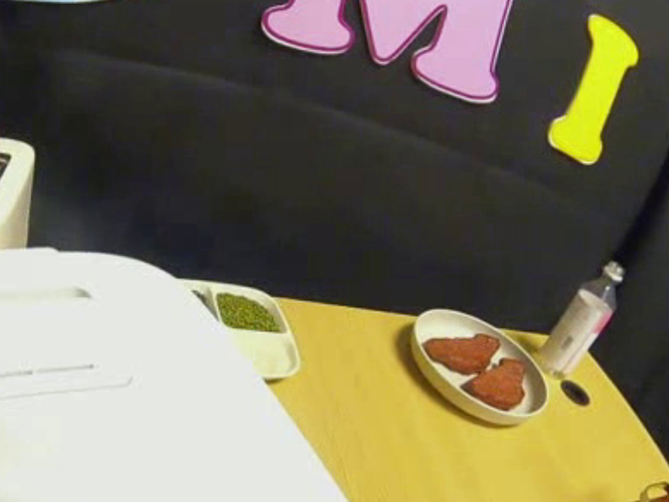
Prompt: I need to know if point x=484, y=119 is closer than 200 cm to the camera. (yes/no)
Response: Yes.

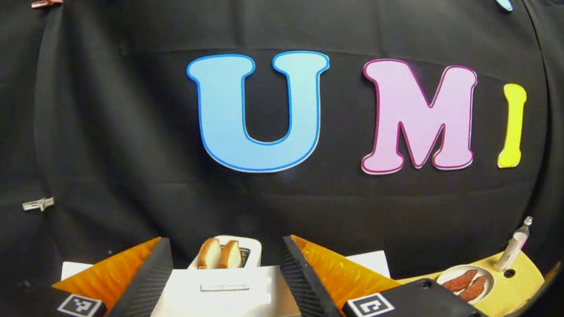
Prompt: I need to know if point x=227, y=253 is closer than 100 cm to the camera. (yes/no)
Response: Yes.

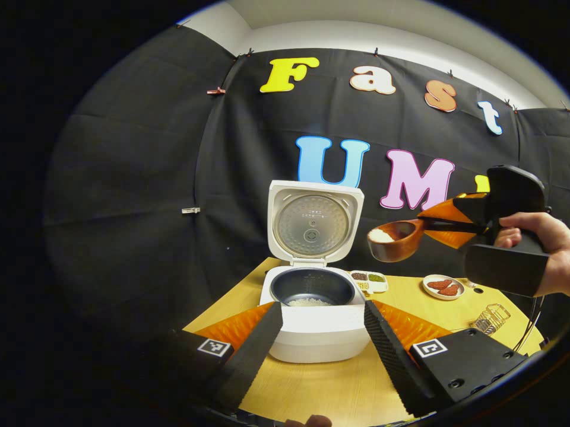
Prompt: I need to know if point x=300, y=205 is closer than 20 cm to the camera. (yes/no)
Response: No.

